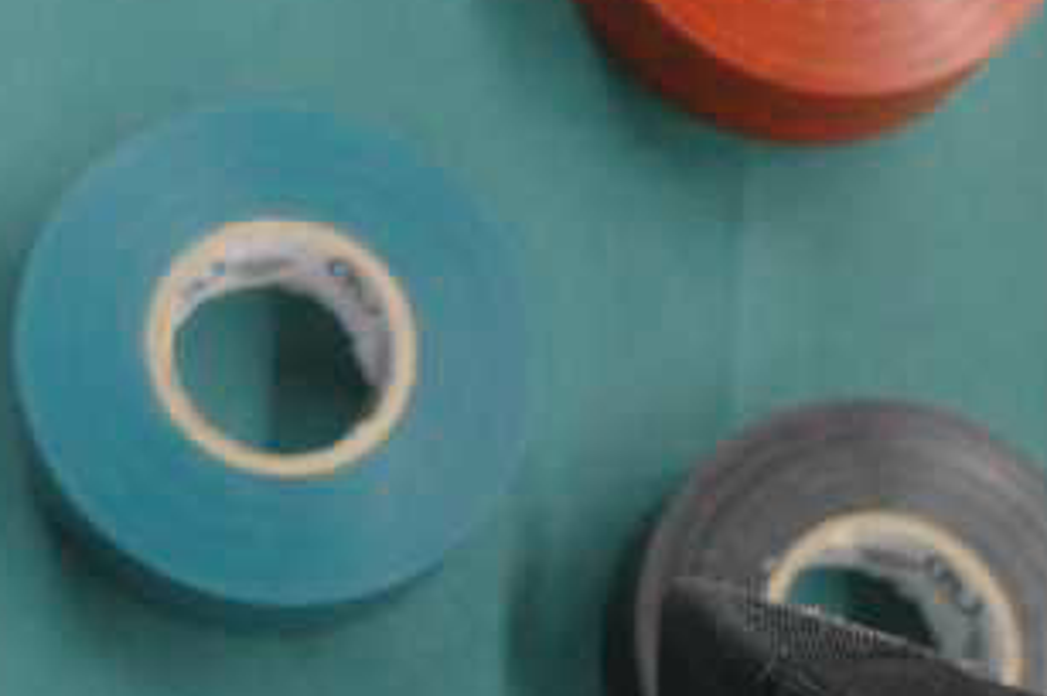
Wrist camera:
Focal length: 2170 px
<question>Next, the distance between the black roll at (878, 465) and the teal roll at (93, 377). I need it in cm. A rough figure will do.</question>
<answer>11</answer>
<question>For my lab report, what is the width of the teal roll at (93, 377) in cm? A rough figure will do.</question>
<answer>7</answer>
